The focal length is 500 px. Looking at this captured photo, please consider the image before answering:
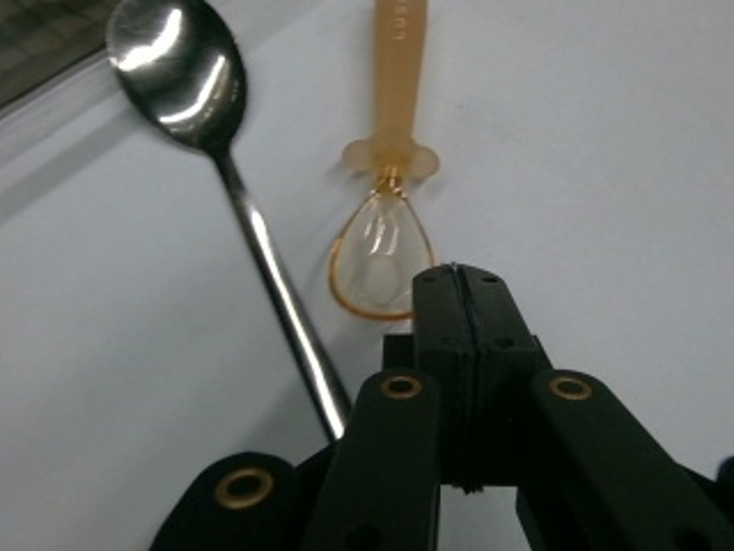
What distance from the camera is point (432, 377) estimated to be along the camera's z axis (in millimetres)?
72

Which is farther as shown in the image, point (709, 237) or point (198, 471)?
point (709, 237)

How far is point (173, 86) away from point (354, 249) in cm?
7.3

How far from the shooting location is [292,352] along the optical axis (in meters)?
0.128

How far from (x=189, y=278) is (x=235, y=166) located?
0.122 feet

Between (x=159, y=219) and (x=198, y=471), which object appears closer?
(x=198, y=471)

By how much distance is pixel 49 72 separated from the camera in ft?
0.527

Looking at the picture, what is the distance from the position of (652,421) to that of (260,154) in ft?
0.433

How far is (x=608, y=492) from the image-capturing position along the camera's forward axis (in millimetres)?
50

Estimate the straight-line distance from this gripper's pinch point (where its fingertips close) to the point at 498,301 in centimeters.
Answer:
2.3

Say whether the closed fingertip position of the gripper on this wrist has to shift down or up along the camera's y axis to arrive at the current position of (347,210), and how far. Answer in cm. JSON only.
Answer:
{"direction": "up", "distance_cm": 2.6}

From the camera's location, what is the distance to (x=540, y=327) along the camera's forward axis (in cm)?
13.1

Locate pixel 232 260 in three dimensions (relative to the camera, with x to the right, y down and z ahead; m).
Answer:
(-0.036, -0.004, 0.139)

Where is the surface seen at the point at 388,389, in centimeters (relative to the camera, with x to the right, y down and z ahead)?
(0.3, 1.6, 7.2)

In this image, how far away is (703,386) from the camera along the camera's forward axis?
124mm

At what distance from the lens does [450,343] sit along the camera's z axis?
3.12 inches

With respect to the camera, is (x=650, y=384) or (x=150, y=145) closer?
(x=650, y=384)

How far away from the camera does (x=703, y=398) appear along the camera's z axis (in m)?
0.123

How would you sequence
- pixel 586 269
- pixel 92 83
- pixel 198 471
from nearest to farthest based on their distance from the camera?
1. pixel 198 471
2. pixel 586 269
3. pixel 92 83

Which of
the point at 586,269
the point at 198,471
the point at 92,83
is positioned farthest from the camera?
the point at 92,83

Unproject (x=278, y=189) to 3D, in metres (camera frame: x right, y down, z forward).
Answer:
(-0.025, -0.025, 0.149)

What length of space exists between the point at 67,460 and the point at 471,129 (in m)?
0.140

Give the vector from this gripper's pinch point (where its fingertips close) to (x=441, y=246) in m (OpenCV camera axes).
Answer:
(0.002, -0.016, 0.029)

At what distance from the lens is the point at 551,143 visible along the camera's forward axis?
156mm

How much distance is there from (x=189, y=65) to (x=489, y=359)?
0.131m

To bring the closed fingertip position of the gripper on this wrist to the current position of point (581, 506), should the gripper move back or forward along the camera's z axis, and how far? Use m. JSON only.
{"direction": "back", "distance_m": 0.059}

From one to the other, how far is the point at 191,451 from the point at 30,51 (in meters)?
0.135
